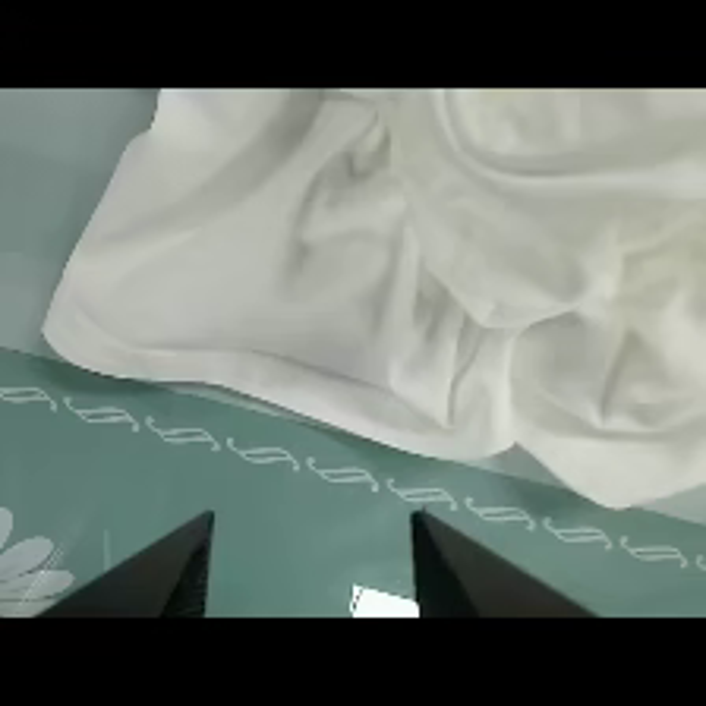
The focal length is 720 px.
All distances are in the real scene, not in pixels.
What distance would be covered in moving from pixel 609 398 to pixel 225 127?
186mm

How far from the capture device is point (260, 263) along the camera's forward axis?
0.932 ft

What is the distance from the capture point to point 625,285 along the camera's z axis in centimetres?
27.9

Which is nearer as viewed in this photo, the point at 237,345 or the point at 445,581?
the point at 445,581

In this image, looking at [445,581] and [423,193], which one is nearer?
[445,581]

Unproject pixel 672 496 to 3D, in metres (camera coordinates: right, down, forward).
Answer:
(0.158, 0.045, 0.313)

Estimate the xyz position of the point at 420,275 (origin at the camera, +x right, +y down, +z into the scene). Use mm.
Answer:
(45, -46, 282)

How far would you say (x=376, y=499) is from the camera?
322mm

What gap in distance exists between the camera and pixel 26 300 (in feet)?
0.97

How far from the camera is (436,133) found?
0.864 ft

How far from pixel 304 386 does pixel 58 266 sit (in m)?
0.11

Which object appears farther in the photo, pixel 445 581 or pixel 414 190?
pixel 414 190

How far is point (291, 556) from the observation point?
335 mm

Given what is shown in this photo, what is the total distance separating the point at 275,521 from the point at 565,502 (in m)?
0.13

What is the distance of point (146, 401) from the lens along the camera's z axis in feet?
1.02

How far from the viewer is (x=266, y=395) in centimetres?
30.6

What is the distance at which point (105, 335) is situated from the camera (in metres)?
0.30

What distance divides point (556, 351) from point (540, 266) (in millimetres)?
36

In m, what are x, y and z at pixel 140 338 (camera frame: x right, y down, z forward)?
(-0.068, -0.022, 0.298)

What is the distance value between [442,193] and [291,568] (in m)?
0.18

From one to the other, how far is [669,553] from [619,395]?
82 mm
